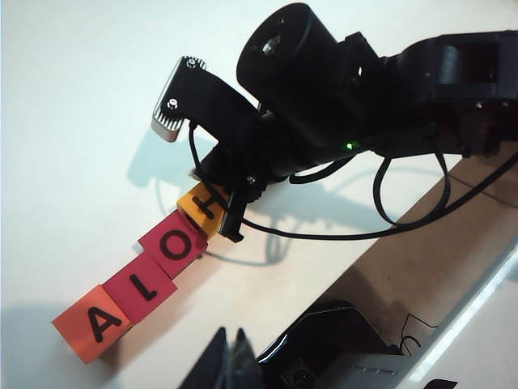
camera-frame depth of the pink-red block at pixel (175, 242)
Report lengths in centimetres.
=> Approximately 38.0 centimetres.
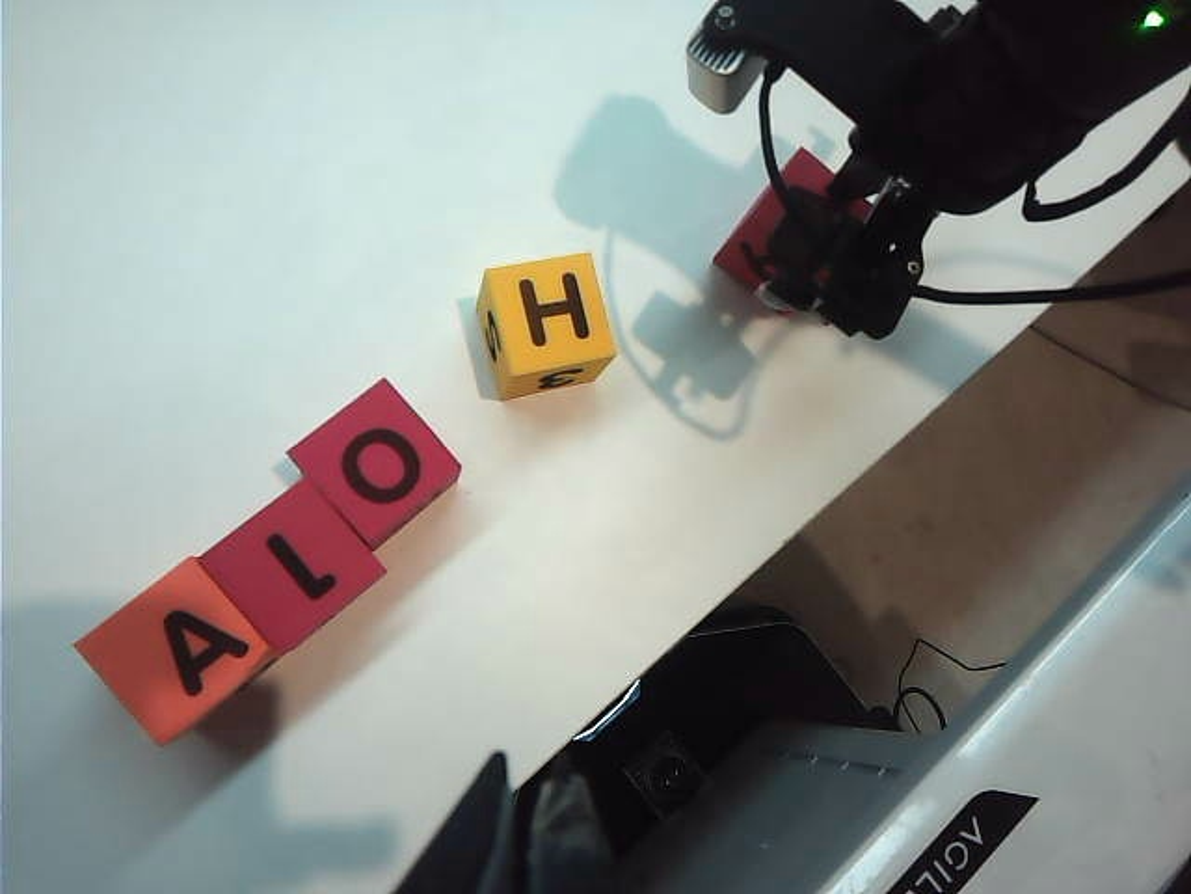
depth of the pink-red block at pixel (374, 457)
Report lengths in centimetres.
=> Approximately 35.2 centimetres.
